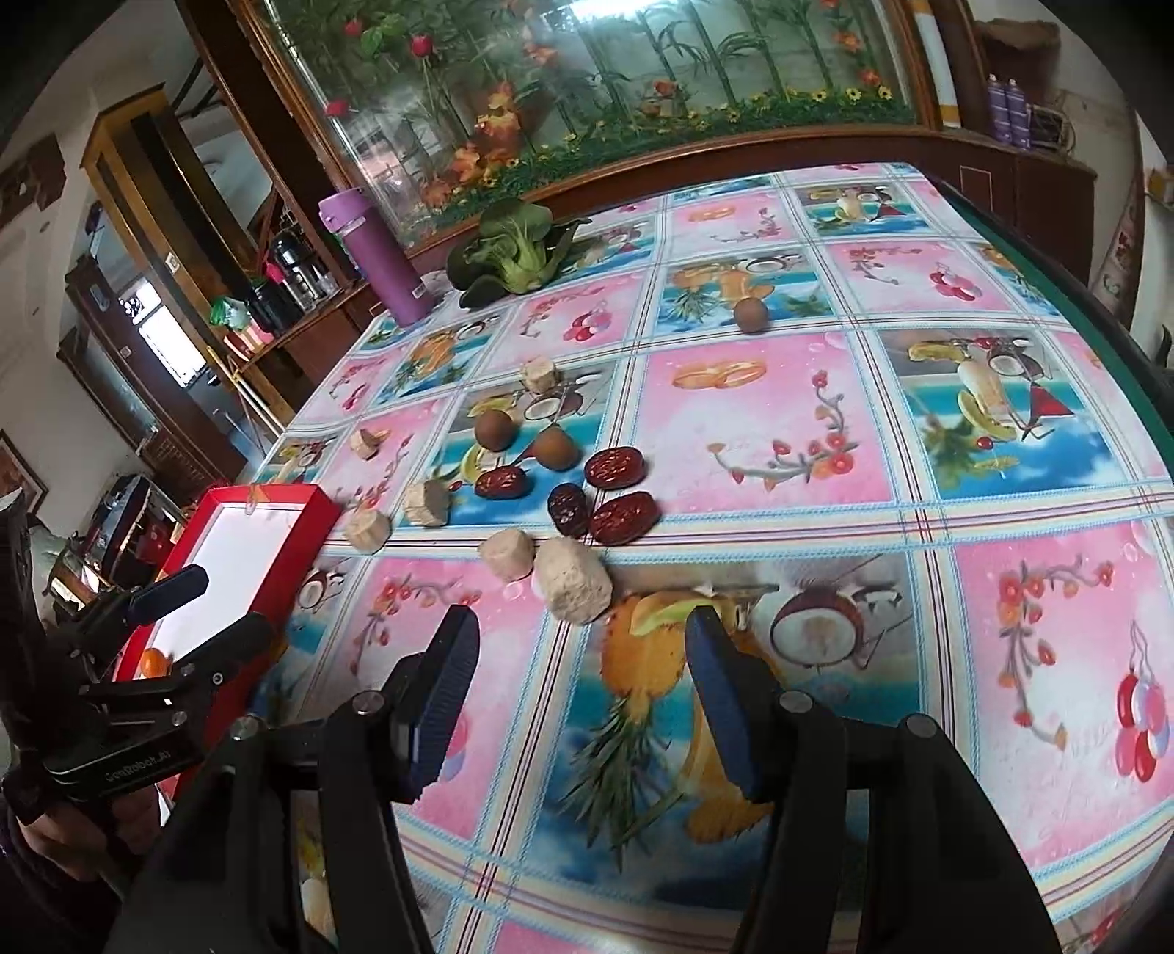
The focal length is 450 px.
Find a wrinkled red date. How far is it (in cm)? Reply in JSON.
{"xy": [625, 518], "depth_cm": 18.4}
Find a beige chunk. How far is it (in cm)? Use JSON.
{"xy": [572, 581], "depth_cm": 16.0}
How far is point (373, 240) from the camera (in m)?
0.468
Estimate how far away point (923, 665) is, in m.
0.109
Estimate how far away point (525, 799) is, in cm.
13.2
